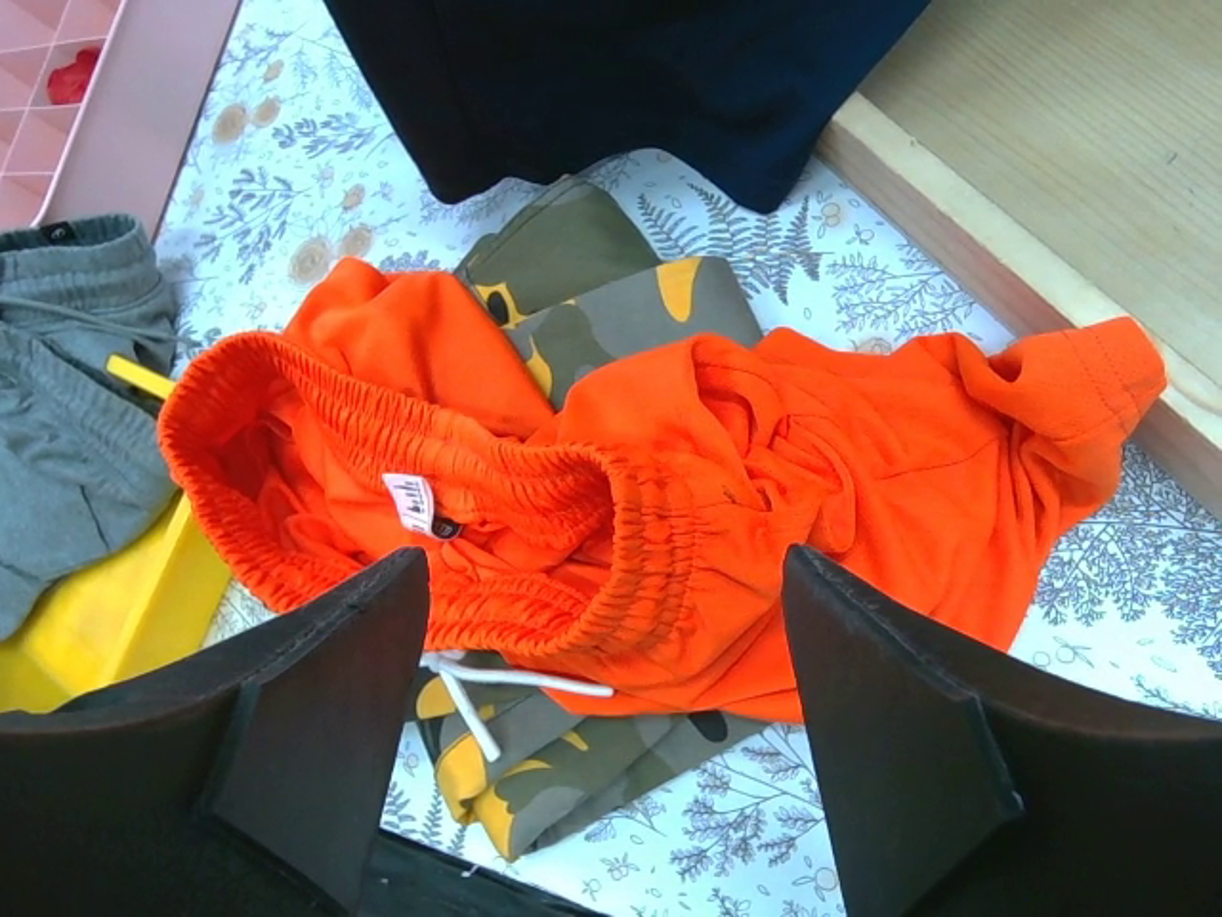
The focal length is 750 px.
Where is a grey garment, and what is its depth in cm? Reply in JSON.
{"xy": [86, 297], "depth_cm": 51.8}
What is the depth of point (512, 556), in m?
0.339
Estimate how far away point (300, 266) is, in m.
0.533
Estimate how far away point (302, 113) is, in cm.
57.3
